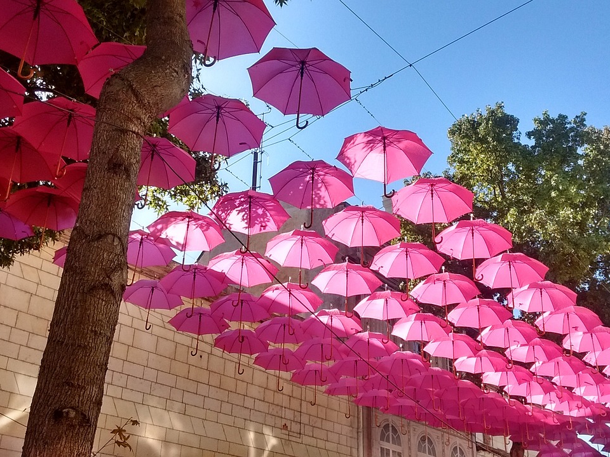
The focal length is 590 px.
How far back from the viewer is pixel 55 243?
9.94 metres

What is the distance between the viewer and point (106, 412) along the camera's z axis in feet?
31.7

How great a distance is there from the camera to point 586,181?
15235 mm

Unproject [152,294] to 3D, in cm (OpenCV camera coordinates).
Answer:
(-239, 104, 935)

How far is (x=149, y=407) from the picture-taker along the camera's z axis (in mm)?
10422

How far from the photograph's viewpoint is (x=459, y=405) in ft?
40.7

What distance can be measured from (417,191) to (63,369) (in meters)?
6.03

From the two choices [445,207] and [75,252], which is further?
[445,207]

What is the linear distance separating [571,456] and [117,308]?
1800 cm

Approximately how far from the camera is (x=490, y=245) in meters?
9.18

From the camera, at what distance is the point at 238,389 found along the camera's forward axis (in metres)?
12.3

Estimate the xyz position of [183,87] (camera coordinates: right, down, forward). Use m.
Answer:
(-0.87, -1.01, 4.26)

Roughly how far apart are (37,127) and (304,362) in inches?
278

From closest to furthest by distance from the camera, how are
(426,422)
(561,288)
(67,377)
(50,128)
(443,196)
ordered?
(67,377)
(50,128)
(443,196)
(561,288)
(426,422)

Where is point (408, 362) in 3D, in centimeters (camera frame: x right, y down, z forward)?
(202, 263, 1141)

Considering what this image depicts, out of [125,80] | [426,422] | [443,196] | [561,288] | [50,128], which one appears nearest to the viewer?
[125,80]

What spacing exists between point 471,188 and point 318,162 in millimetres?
10257

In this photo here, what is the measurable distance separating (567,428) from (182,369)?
10.9m

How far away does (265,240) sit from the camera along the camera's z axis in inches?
718

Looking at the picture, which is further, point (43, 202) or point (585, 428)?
point (585, 428)

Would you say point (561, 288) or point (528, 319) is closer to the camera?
point (561, 288)

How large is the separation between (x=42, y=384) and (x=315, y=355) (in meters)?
8.28

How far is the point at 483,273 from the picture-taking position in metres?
10.2
